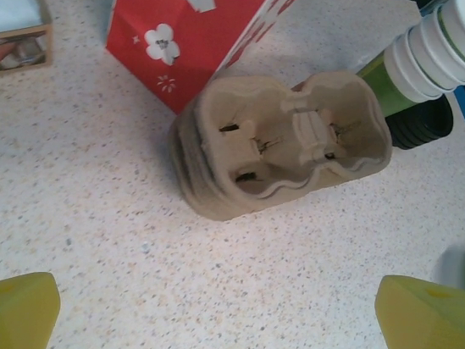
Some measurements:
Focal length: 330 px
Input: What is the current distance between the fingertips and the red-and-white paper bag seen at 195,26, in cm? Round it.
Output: 23 cm
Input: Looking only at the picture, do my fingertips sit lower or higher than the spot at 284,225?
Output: lower
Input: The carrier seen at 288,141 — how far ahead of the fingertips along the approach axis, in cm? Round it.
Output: 20 cm
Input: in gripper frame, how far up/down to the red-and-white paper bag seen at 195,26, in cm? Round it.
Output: 6 cm up
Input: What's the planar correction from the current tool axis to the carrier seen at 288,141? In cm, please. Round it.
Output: 6 cm to the right, 3 cm down
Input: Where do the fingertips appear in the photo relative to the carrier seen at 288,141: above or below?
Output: below
